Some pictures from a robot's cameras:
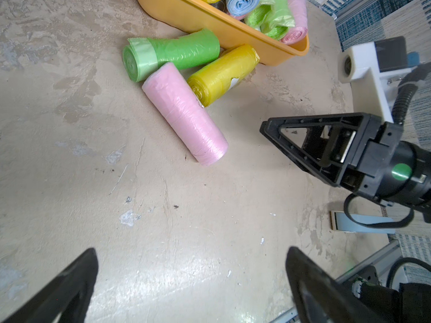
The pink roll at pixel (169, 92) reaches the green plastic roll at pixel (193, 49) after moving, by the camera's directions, 31 mm to the right, 65 mm up and 35 mm forward.
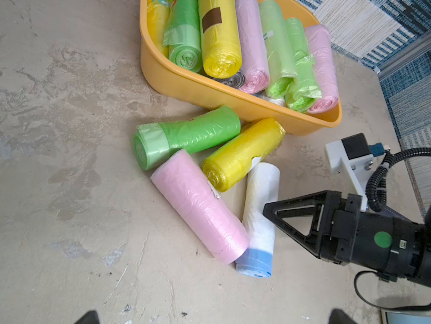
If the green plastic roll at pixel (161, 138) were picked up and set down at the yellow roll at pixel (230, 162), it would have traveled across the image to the right.
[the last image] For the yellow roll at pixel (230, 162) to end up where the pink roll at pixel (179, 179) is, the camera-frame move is 59 mm to the left, 20 mm down and 37 mm back.
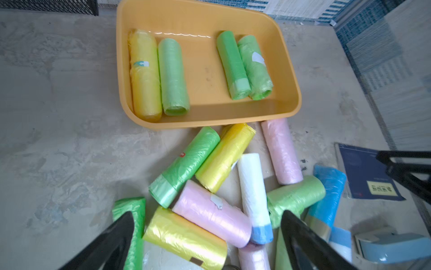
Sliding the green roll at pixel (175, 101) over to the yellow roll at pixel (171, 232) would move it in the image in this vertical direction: down.
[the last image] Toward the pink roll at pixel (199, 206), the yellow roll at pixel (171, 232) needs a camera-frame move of 40 mm to the right, 28 mm up and 12 mm forward.
